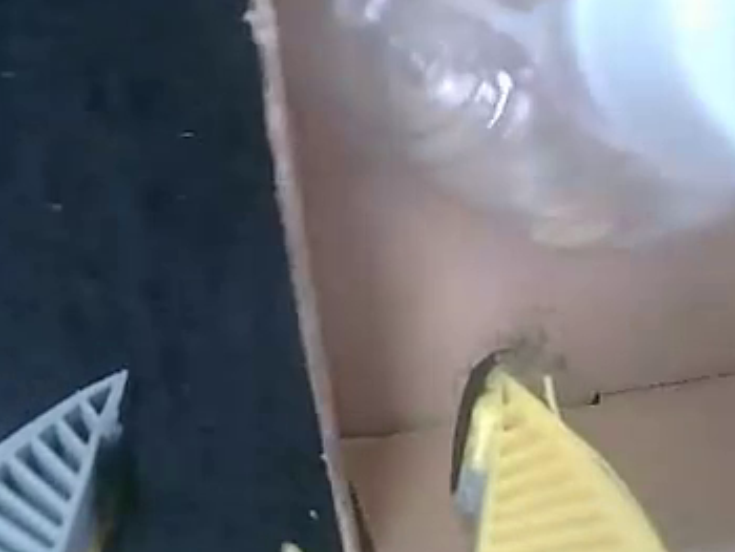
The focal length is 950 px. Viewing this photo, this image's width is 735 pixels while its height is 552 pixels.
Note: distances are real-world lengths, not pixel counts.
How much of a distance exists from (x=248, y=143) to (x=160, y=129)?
0.62 inches

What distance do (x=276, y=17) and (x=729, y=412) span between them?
9.7 cm

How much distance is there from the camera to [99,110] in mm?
163

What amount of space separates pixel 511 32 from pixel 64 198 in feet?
0.270

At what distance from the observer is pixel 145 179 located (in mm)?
166

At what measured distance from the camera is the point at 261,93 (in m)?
0.166

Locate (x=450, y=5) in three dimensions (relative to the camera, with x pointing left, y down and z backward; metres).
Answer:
(-0.014, -0.046, -0.165)

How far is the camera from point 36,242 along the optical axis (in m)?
0.166

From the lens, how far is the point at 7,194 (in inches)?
6.44

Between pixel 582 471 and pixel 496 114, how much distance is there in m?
0.075

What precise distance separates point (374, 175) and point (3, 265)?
69 millimetres

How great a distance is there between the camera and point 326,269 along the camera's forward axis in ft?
0.562

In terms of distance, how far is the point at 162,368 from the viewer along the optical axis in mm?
174

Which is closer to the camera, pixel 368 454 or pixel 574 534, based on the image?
pixel 574 534

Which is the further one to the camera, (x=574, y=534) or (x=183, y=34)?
(x=183, y=34)

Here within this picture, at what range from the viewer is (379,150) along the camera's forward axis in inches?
6.61

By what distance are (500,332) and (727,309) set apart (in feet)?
0.120

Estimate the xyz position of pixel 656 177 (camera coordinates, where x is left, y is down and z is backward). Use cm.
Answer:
(-4.7, -1.6, -16.6)

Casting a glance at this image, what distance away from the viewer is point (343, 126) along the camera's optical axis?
0.166 metres

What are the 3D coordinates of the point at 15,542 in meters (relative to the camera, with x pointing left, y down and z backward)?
(0.036, 0.028, -0.095)
